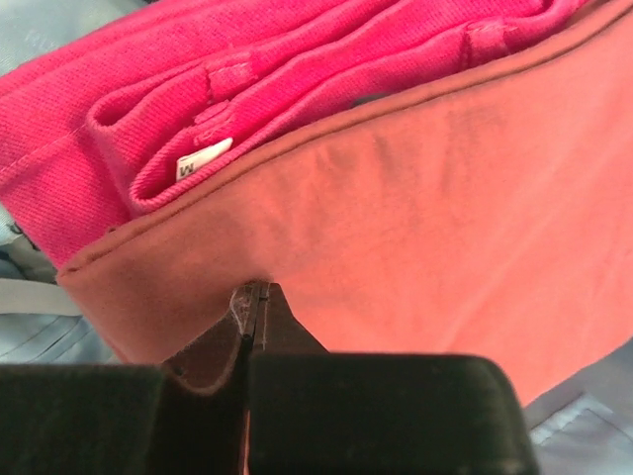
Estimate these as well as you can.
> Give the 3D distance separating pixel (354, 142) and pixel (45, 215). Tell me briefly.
approx 9.5 centimetres
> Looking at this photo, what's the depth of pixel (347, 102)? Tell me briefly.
It's about 14.1 centimetres away.
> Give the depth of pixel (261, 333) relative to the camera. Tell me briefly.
Close to 9.5 centimetres.
